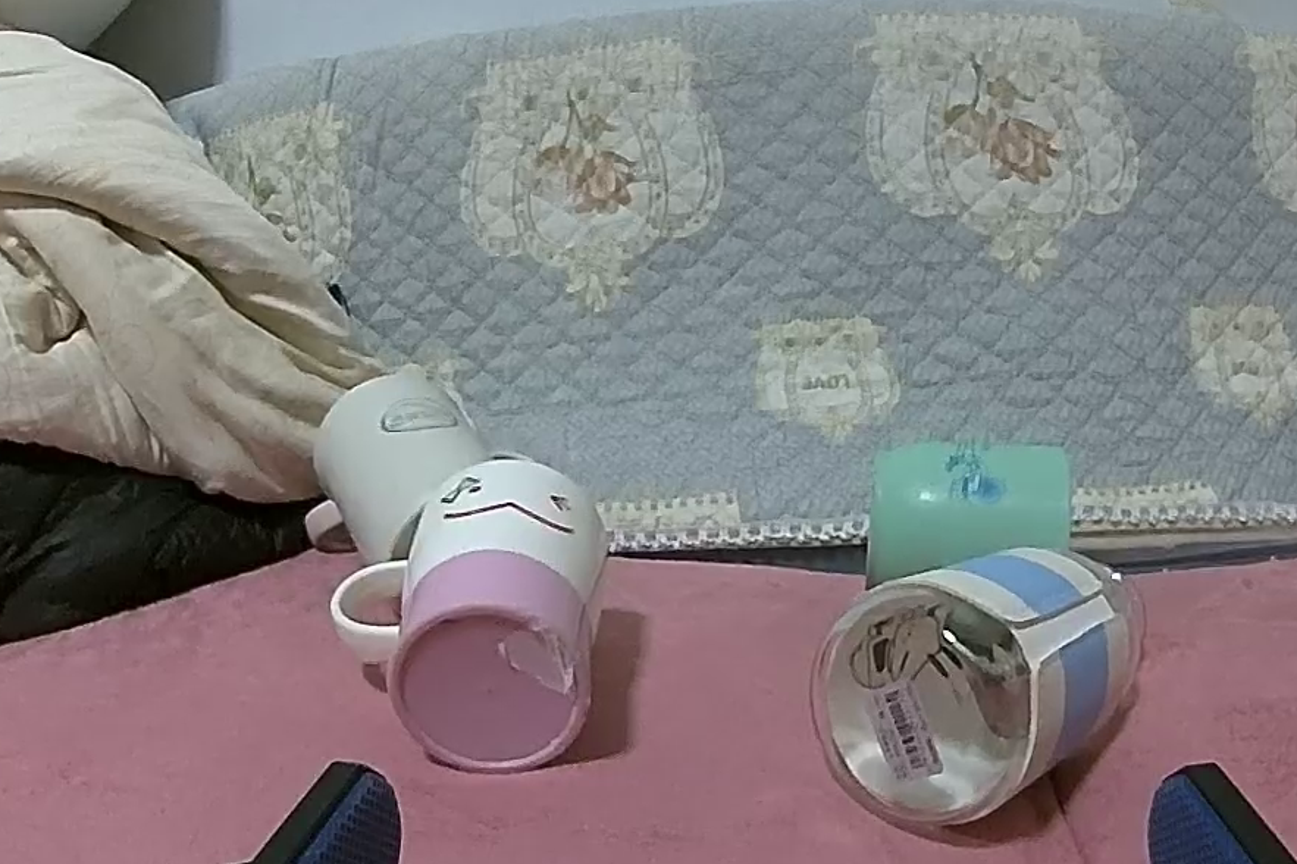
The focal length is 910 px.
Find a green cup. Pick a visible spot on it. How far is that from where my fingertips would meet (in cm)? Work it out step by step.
Where the fingertips would meet: at (783, 756), depth ~ 12.9 cm
Green cup: at (943, 501), depth ~ 38.8 cm
Ahead = object depth - fingertip depth = 38.8 - 12.9 = 25.9 cm
Right of the fingertips ~ 7.2 cm
Down from the fingertips ~ -3.9 cm
Total distance = sqrt(ahead**2 + right**2 + down**2) = sqrt(25.9**2 + 7.2**2 + (-3.9)**2) = 27.2 cm
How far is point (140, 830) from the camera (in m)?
0.202
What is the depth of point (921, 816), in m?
0.261
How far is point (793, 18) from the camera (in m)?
0.577
